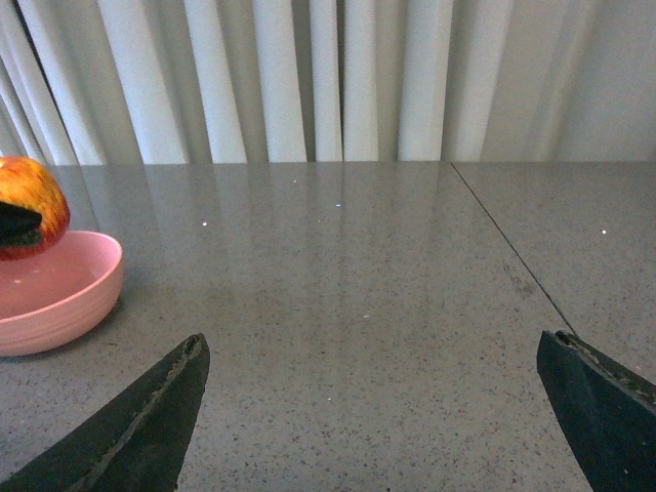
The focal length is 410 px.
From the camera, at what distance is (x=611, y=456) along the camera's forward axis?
78 mm

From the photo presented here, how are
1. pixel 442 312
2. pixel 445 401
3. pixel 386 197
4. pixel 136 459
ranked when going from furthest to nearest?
pixel 386 197
pixel 442 312
pixel 445 401
pixel 136 459

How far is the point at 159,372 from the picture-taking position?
0.082m

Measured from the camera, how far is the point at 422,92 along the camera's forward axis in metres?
0.656

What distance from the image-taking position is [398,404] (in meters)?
0.271

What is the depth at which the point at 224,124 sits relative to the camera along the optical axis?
0.682 m

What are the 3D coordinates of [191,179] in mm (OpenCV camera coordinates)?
(-216, -112, 641)

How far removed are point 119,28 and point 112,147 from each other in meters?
0.205

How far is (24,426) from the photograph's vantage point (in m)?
0.260

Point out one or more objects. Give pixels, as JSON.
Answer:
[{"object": "apple", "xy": [30, 190]}, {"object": "bowl", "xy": [51, 297]}]

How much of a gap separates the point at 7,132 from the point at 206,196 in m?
0.405

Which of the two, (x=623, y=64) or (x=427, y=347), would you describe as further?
(x=623, y=64)

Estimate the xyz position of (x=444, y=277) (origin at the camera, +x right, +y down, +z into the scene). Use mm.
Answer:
(114, 26, 402)

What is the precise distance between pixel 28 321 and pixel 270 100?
50.1 cm

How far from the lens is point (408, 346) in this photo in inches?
12.54

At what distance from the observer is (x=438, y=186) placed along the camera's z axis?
61.5 centimetres

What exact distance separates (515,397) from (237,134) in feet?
1.937

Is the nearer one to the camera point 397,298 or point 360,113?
point 397,298
